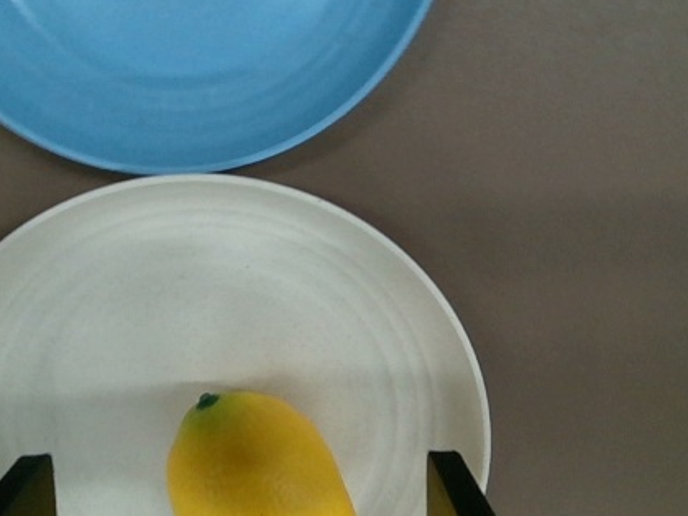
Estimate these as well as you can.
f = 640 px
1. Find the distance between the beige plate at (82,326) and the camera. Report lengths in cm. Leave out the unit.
24.4
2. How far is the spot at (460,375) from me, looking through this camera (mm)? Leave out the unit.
248
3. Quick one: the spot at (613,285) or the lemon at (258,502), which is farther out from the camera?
spot at (613,285)
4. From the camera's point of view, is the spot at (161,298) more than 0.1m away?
yes
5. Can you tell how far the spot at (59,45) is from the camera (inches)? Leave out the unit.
8.6
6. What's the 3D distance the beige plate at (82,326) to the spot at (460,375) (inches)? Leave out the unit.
5.8
